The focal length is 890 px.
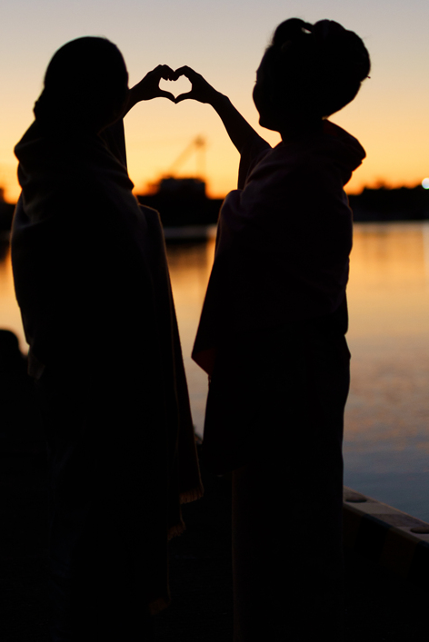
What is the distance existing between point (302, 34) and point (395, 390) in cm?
728

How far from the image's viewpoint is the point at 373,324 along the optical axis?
1479cm

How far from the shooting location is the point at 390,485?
566 centimetres

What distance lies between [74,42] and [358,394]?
7191mm

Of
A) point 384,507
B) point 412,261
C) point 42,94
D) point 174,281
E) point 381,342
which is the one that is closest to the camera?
point 42,94

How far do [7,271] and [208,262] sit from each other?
8617mm

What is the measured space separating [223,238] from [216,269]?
0.08 meters

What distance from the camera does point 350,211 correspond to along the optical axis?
92.7 inches

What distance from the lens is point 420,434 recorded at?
7.15m

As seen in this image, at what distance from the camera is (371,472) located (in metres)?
6.00

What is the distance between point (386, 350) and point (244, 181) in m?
9.74

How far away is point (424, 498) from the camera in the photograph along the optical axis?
17.5 feet

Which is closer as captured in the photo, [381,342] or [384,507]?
[384,507]

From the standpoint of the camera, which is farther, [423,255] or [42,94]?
[423,255]

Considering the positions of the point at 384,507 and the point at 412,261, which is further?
the point at 412,261

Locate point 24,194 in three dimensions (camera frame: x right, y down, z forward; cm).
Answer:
(-47, -31, 217)

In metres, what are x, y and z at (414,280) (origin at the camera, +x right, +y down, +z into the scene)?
(5.63, -1.15, 25.06)

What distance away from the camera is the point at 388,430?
7301 mm

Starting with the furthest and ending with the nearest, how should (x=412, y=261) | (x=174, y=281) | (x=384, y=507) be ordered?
(x=412, y=261) > (x=174, y=281) > (x=384, y=507)

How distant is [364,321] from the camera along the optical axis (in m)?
15.3

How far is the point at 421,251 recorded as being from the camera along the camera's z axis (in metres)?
45.8

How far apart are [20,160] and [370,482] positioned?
4.16m

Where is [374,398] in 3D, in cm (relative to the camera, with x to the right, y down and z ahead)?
(156, 75, 870)
